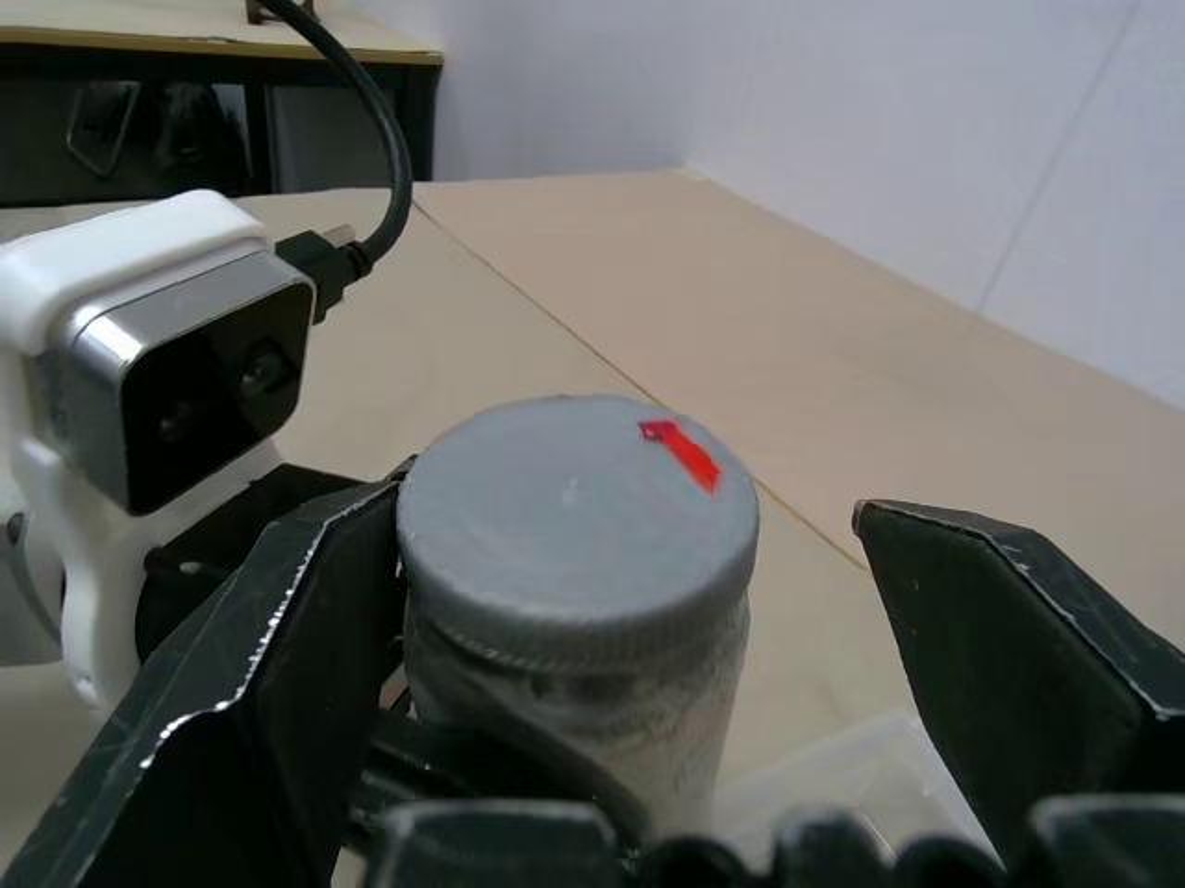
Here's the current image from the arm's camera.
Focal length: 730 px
[request] Looking at the lid, how wide is it?
[reply] 4.5 centimeters
[request] Tell me how far into the scene the lid sits, measured from the camera.
[reply] 9.2 centimeters
